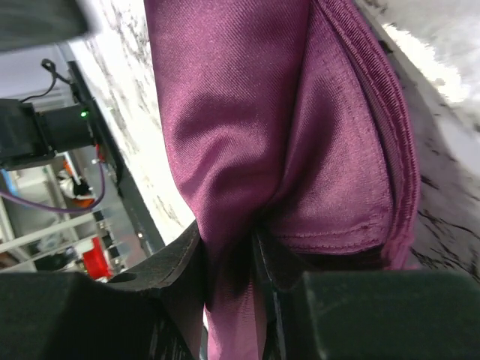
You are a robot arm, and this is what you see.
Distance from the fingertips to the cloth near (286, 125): 6.8 centimeters.
